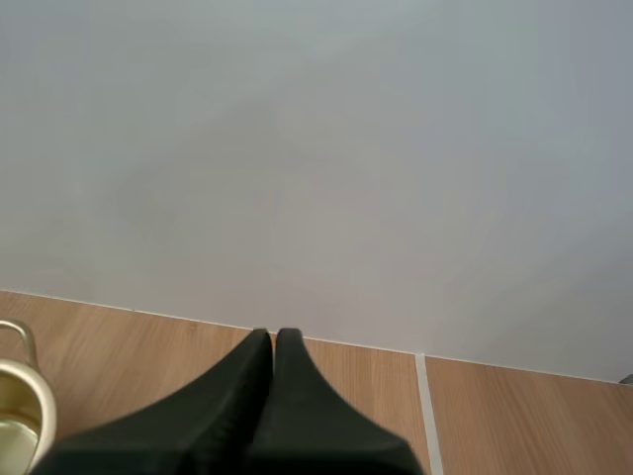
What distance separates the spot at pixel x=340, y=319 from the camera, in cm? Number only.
43.7
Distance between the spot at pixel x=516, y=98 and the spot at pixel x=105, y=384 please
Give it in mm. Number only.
445
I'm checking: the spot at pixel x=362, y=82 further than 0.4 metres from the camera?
no
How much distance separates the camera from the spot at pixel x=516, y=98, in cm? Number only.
25.9
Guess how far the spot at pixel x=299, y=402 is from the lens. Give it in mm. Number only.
70
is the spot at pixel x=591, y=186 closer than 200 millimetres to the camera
no
